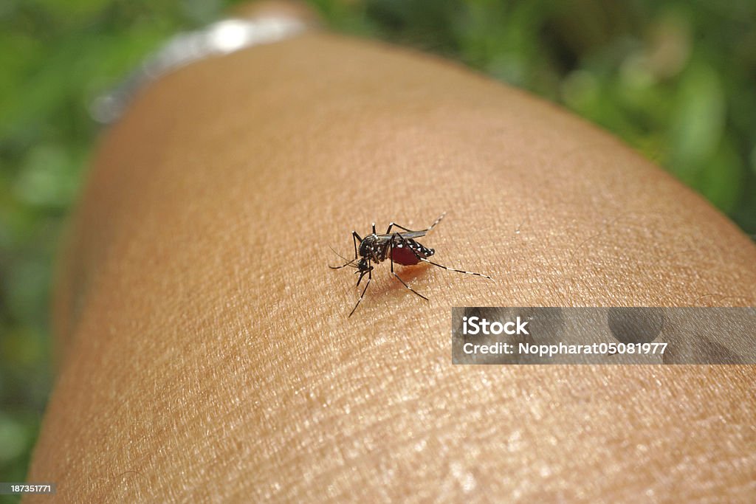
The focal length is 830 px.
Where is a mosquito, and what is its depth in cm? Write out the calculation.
Location: (393, 253)
Edge pixels: (328, 265), (493, 279)
Size in pixels = sqrt((493 - 328)^2 + (279 - 265)^2) = 166 px
Physical size ≈ 1.1 cm
Distance = focal length * physical size / size in pixels = 830 * 1.1 / 166 = 5.5 cm
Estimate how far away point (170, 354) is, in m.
0.050
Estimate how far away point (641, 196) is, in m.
0.055
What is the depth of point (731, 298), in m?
0.049
